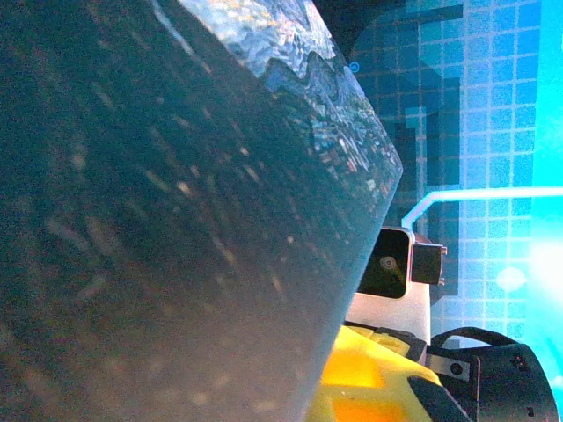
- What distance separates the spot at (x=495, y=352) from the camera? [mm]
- Approximately 233 millimeters
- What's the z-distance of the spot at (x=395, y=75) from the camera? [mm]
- Approximately 570 millimeters
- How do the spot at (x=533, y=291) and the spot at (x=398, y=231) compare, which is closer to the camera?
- The spot at (x=398, y=231)
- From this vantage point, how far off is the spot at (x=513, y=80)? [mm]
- Approximately 533 millimeters
